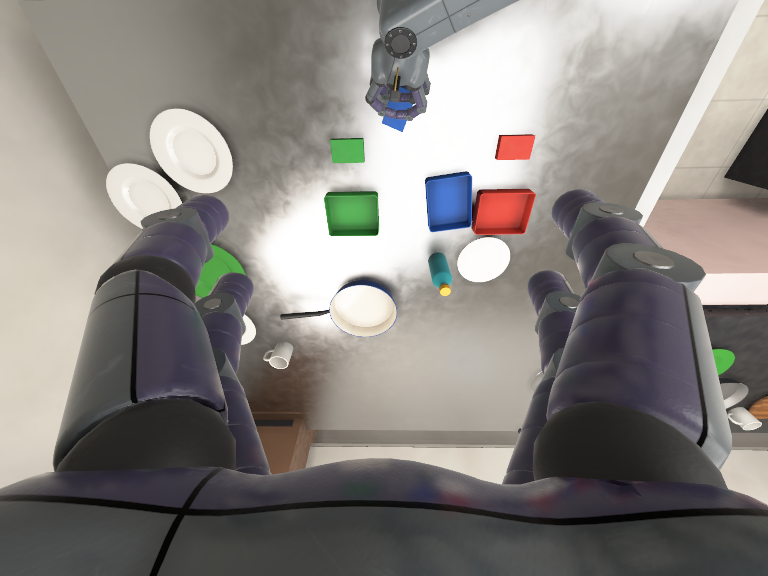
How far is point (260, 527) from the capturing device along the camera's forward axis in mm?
27

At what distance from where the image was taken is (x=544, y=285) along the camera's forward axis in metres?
0.15

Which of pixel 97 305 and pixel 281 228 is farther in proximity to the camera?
pixel 281 228

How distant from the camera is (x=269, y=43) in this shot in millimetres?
682

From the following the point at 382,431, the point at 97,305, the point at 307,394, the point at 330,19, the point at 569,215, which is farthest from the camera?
the point at 382,431

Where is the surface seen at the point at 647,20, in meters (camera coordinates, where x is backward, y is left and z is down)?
(-0.647, -0.593, -0.602)

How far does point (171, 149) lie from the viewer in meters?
0.81

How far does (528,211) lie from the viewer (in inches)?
34.37

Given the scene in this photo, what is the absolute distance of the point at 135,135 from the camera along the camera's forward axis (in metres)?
0.80

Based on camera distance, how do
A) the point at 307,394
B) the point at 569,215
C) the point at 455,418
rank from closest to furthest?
the point at 569,215 → the point at 307,394 → the point at 455,418

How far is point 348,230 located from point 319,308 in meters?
0.37

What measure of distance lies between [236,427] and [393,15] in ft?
1.68

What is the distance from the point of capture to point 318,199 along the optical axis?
89.7cm

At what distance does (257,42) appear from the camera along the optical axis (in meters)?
0.68

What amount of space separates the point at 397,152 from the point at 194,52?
1.783 feet

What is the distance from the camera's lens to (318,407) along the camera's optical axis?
155.7 centimetres

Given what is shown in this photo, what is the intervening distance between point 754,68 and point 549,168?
160.4cm

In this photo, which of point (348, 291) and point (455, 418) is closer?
point (348, 291)

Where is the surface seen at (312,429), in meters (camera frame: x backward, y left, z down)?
(-1.690, 0.421, 0.833)

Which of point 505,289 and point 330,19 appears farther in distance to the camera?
point 505,289

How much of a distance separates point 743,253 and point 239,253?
2.02 meters

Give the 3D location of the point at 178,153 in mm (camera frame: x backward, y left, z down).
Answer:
(-822, 589, -385)

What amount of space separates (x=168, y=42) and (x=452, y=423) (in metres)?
1.88
